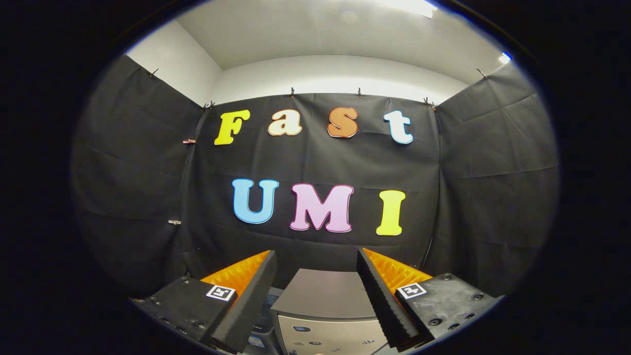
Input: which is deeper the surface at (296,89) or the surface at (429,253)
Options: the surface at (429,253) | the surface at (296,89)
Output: the surface at (296,89)
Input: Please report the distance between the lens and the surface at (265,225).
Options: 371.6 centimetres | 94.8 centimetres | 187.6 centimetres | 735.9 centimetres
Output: 94.8 centimetres
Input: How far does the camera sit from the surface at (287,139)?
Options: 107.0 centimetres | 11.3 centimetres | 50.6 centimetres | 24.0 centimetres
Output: 107.0 centimetres
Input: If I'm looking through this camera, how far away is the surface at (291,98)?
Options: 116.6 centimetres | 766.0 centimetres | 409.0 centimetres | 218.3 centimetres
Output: 116.6 centimetres
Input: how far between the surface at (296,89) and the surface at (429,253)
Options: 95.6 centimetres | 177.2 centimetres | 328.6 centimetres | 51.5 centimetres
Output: 177.2 centimetres
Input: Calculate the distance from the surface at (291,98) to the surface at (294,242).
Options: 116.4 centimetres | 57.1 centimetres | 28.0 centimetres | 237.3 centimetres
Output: 116.4 centimetres
